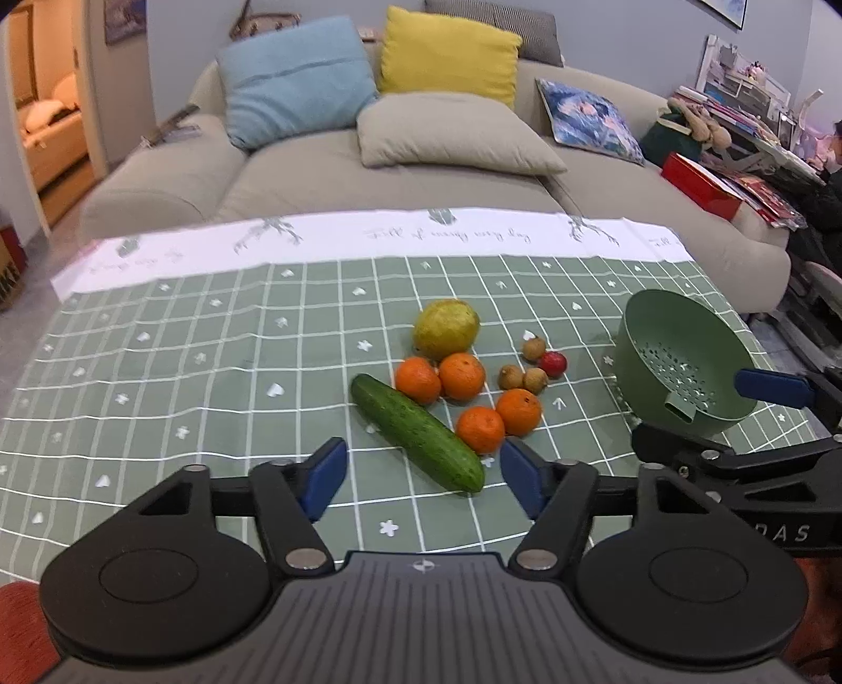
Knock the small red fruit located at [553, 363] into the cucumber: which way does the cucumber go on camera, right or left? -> Left
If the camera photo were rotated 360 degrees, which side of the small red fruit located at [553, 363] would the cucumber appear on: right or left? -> Left
